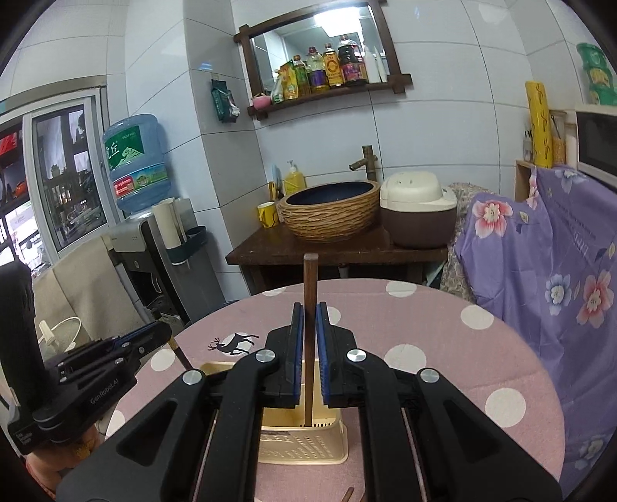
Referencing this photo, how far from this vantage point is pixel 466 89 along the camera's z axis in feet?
2.252

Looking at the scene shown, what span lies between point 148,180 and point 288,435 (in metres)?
0.924

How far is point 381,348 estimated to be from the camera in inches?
14.44

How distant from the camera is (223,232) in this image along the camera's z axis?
0.923 m

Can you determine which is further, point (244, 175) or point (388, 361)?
point (244, 175)

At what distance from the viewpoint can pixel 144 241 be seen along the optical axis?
0.693 metres

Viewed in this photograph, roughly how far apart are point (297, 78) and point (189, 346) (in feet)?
3.438

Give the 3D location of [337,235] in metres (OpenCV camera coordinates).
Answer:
(0.091, -0.045, 0.765)

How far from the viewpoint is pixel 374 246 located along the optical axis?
2.342ft

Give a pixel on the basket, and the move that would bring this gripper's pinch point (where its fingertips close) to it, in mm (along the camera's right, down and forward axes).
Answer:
(305, 440), offset (-4, 125, 23)

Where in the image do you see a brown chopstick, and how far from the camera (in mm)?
(309, 278), 119 mm

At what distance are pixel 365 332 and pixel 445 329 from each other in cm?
15.2

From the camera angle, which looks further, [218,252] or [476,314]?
[218,252]

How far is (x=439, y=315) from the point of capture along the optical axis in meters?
0.394

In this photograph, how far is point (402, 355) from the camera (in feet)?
1.114

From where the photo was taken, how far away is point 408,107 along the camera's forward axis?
827 millimetres

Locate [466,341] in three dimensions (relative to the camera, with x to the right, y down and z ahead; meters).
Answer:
(0.268, 0.157, 0.318)

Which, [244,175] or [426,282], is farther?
[244,175]

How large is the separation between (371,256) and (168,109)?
979 millimetres
